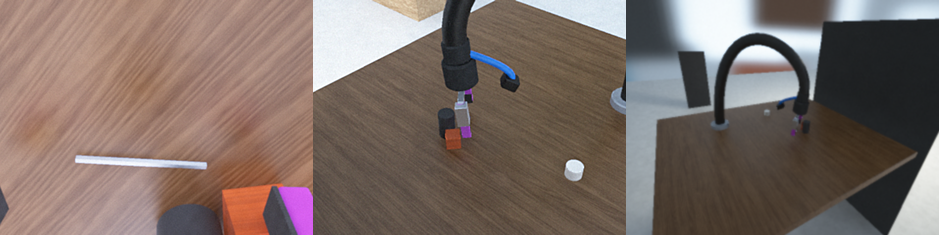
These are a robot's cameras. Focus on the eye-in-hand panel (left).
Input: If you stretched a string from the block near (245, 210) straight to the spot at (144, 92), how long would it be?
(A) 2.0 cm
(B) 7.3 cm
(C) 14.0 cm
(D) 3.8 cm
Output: (B)
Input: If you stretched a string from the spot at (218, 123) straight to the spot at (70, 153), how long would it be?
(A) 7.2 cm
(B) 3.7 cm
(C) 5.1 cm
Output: (A)
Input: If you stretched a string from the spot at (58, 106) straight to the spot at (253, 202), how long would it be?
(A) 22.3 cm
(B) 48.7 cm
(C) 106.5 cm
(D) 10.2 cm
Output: (D)
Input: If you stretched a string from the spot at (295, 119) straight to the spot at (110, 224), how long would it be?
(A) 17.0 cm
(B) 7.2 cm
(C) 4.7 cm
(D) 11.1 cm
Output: (D)
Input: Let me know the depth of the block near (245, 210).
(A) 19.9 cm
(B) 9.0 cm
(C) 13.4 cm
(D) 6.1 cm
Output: (C)
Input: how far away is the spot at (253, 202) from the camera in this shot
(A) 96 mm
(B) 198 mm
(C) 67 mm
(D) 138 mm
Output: (D)
